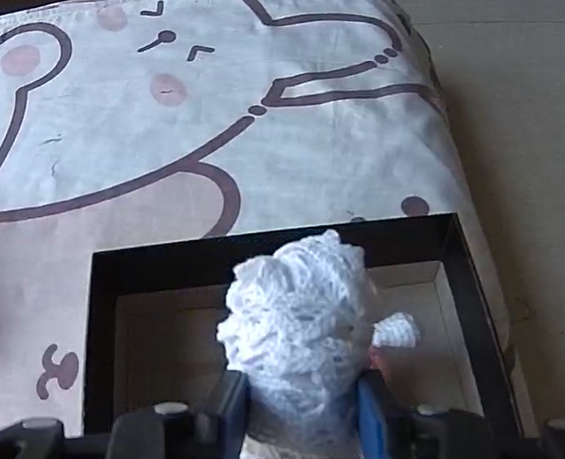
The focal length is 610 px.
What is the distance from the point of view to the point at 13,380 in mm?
348

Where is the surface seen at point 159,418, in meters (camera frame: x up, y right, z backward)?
(-0.031, -0.020, -0.094)

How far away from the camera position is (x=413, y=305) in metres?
0.362

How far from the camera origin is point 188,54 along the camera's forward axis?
0.531 metres

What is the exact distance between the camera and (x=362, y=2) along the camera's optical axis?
56.1 cm

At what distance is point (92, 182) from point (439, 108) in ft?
0.956

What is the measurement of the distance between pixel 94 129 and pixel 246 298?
1.230ft

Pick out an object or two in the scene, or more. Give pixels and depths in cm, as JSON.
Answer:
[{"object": "box", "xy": [107, 322], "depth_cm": 32.0}, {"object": "crochet toy", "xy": [396, 330], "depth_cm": 30.5}]

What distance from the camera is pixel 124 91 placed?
50.5 cm

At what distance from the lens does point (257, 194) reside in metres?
0.423

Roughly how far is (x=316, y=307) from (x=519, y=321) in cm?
46.2

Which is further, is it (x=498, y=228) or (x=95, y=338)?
(x=498, y=228)

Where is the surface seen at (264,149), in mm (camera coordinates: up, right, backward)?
(60, -13, -450)

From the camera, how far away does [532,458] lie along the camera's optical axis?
8.1 centimetres

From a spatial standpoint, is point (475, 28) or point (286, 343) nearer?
point (286, 343)

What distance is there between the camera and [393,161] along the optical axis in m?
0.437

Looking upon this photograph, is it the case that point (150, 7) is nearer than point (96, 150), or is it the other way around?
point (96, 150)

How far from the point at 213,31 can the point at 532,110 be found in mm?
417
